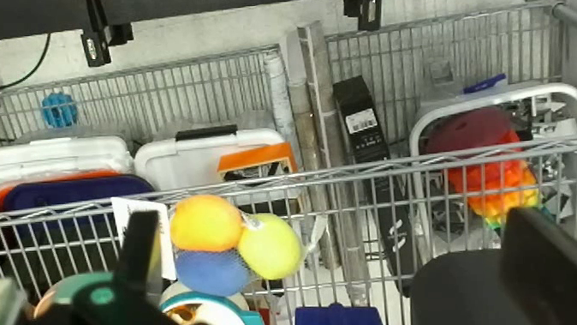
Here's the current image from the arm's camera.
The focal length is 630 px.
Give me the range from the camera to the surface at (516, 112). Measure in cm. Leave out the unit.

117.9

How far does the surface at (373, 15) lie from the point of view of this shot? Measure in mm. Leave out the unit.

563

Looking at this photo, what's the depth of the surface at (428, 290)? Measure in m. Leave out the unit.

0.729

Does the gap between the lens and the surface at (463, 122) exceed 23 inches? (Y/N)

Y.

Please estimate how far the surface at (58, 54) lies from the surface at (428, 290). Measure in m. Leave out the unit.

1.005

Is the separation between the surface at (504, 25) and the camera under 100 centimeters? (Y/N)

N.

